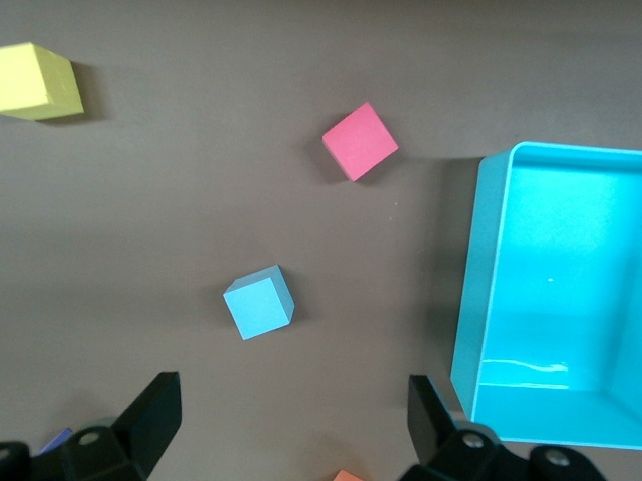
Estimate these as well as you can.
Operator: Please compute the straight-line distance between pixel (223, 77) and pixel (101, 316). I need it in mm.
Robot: 343
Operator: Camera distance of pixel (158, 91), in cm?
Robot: 45.6
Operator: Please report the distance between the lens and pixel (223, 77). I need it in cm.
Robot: 45.3
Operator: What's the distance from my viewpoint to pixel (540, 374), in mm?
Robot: 519
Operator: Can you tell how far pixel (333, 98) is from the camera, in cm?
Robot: 45.7
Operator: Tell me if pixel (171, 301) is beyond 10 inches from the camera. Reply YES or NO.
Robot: YES
